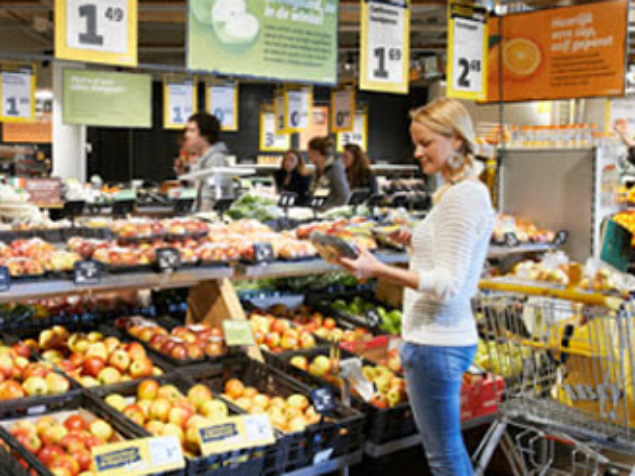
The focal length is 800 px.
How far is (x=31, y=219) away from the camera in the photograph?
465 cm

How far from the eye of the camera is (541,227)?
545cm

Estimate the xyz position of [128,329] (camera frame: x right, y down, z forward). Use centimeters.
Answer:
(-88, 43, 369)

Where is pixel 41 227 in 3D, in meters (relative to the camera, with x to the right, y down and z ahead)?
(-1.48, -0.06, 4.25)

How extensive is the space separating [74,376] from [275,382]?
32.6 inches

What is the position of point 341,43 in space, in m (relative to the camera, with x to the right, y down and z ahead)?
(0.51, -4.17, 17.27)

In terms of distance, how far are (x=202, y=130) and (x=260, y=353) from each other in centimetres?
327

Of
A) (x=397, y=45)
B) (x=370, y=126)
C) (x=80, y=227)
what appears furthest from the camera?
(x=370, y=126)

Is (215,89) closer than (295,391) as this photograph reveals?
No

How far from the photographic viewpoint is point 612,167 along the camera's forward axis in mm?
5294

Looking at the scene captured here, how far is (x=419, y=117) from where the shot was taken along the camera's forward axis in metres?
2.87

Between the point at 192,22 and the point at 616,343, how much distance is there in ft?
11.0

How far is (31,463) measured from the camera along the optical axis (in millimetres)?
2495

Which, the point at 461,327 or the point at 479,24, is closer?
the point at 461,327

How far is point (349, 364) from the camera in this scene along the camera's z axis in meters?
3.20

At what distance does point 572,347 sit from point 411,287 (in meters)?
0.79

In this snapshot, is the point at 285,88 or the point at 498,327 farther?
the point at 285,88

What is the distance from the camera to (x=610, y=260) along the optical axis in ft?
18.4

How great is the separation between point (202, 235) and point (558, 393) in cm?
173

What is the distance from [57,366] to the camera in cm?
325

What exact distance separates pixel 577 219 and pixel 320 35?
88.5 inches

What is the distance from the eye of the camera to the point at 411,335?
287 cm

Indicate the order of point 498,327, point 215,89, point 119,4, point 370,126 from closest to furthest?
point 498,327
point 119,4
point 215,89
point 370,126
